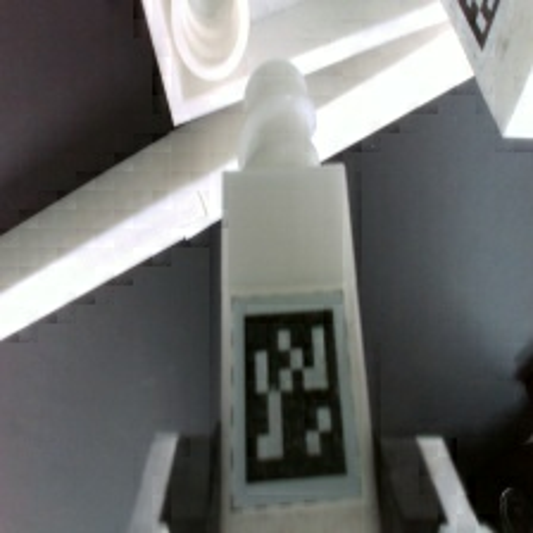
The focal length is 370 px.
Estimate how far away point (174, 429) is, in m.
0.37
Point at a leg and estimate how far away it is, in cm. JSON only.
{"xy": [286, 310], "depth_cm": 8.6}
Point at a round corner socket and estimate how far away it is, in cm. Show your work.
Position in the image: (210, 44)
Edge pixels: (174, 41), (246, 41)
Span in pixels = 246 - 174 = 72 px
True span ~ 3.1 cm
Depth = focal length * true span / span in pixels = 370 * 3.1 / 72 = 15.9 cm
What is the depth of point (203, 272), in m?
0.28
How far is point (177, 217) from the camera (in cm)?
20.5
